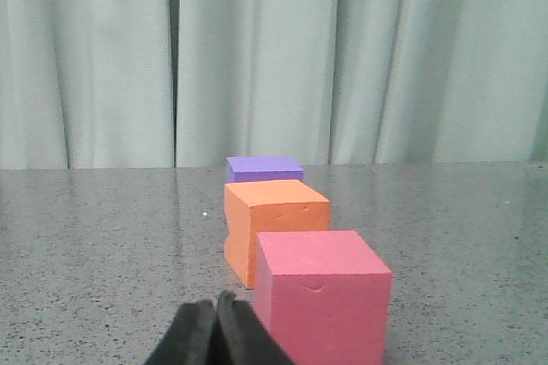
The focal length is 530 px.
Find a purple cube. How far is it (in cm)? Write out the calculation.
Position in the image: (254, 167)
Endpoints: (226, 170), (302, 168)
Apparent size = sqrt((302 - 226)^2 + (170 - 168)^2) = 76 px
True size ≈ 6.6 cm
Depth = focal length * true size / apparent size = 530 * 6.6 / 76 = 46.0 cm
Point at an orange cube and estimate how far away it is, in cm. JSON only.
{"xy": [276, 205], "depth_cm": 36.1}
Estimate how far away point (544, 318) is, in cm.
33.7
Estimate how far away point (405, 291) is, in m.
0.374
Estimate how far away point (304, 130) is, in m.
0.721
